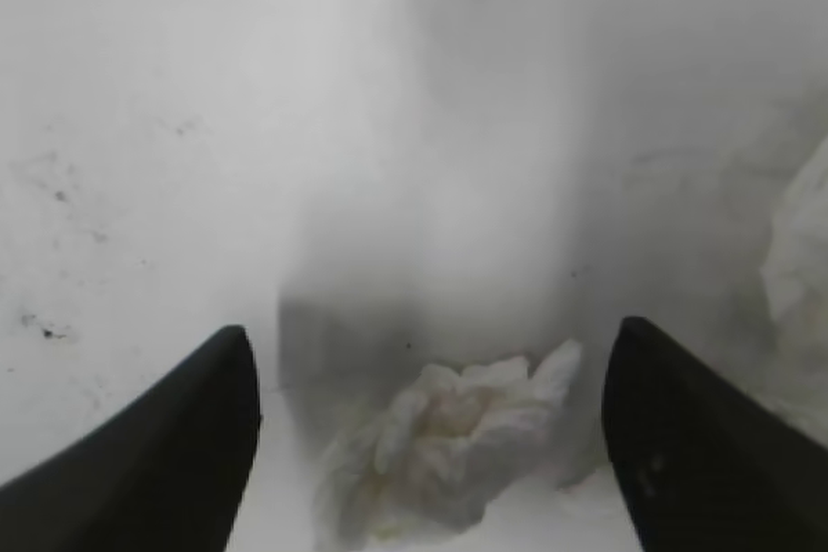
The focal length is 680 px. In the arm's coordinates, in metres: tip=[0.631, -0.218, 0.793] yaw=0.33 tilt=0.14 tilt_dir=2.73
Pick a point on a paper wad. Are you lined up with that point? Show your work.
Paper wad: pixel (444, 450)
Going straight down, the gripper lands at: (436, 361)
Offset right in the picture ≈ 0.001 m
Offset up in the picture ≈ -0.015 m
Picture right, in the arm's axes = (cos(yaw), sin(yaw)) = (cos(0.33), sin(0.33)) = (0.946, 0.324)
Picture up, in the arm's axes = (-sin(yaw), cos(yaw)) = (-0.324, 0.946)
Move = offset right × picture right + offset up × picture up = 0.001 × (0.946, 0.324) + (-0.015) × (-0.324, 0.946) = (0.006, -0.014) m
Goal = tip + move = (0.631, -0.218) + (0.006, -0.014) = (0.637, -0.232) m
Length of the move = √(0.006² + (-0.014)²) = 0.015 m
Lined up (within 0.02 m)? 0.015 < 0.02, so yes
